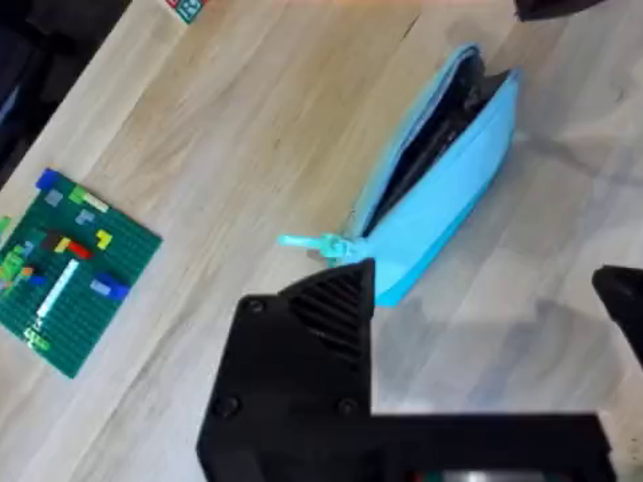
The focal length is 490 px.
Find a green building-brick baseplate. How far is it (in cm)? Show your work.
Position in the image: (71, 328)
Opposite edges: (19, 336), (108, 206)
Apparent size = √((108 − 19)² + (336 − 206)²) = 158 px
Physical size ≈ 15.9 cm
Depth = focal length × physical size ÷ apparent size = 490 × 15.9 ÷ 158 = 49.3 cm
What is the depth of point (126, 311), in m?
0.485
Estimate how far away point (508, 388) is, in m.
0.405
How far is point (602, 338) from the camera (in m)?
0.401
